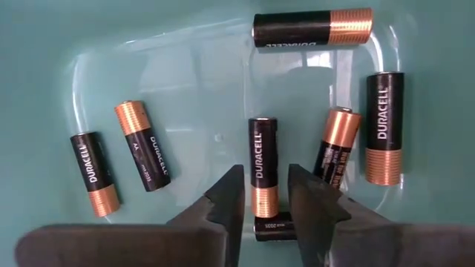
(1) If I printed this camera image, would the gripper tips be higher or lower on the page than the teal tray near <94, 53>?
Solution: lower
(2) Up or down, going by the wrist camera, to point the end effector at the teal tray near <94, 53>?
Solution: up
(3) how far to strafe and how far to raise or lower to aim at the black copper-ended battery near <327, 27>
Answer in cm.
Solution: right by 2.4 centimetres; up by 6.3 centimetres
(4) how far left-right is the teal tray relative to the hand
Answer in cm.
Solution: left by 8.9 centimetres
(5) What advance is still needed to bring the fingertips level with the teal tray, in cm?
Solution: ~4.0 centimetres
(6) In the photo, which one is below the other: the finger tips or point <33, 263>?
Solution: point <33, 263>
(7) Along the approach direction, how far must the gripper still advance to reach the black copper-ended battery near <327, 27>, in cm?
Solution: ~0.9 centimetres
